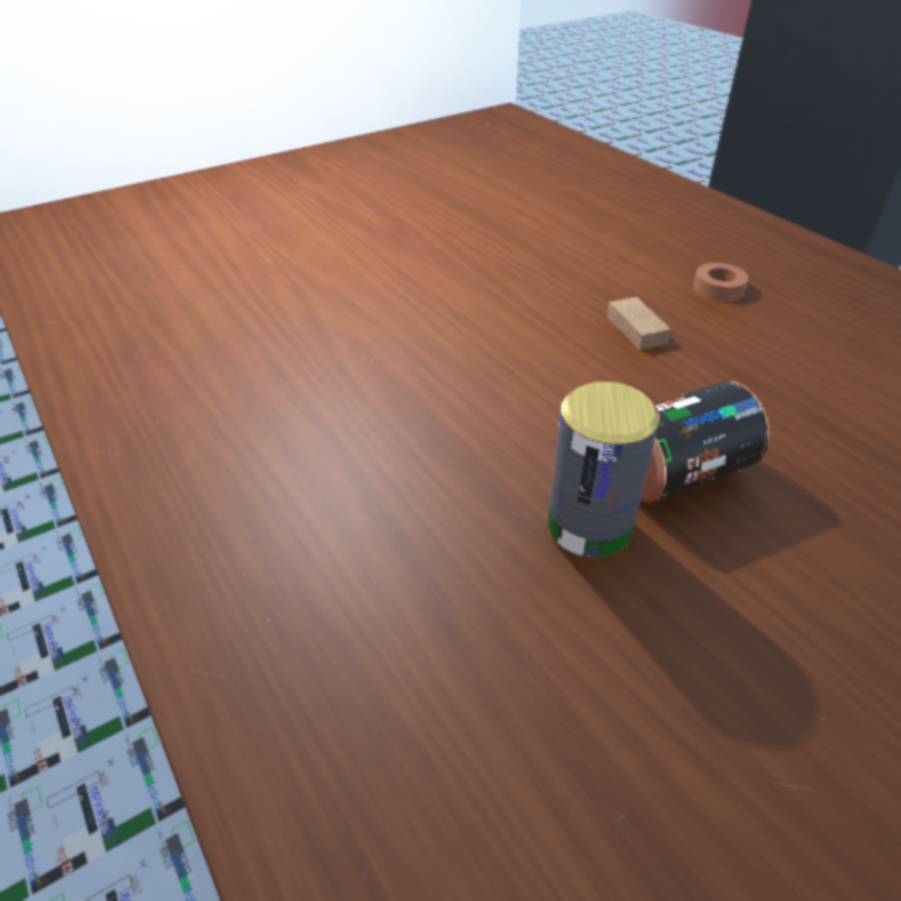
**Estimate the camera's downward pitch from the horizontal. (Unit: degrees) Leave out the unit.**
42

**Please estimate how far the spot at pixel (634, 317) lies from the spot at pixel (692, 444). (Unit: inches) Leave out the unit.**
10

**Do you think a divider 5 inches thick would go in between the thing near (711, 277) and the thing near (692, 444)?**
Yes

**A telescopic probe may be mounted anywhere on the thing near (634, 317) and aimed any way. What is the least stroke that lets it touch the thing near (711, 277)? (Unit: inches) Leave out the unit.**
4

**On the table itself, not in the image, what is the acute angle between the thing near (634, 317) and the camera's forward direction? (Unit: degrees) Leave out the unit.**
19

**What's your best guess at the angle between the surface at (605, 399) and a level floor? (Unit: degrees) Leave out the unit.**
0

